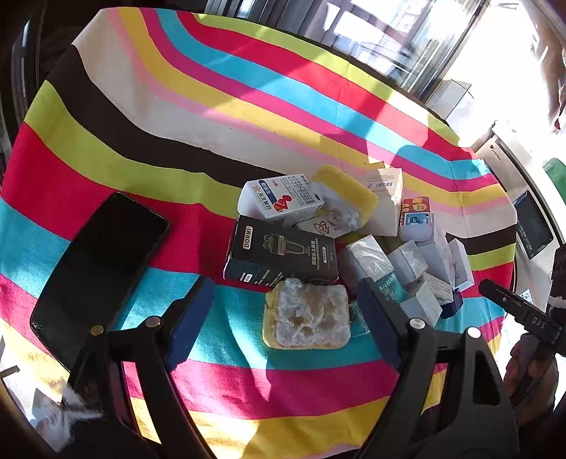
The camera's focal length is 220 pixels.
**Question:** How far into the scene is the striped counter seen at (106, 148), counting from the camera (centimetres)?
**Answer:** 17.5 centimeters.

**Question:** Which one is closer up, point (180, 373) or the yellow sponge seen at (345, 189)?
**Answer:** Point (180, 373).

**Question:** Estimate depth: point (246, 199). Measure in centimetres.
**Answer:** 17.9 centimeters.

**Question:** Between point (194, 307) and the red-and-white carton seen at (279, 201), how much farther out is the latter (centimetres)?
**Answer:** 9.7 centimeters.

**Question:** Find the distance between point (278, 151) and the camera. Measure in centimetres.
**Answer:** 26.8 centimeters.

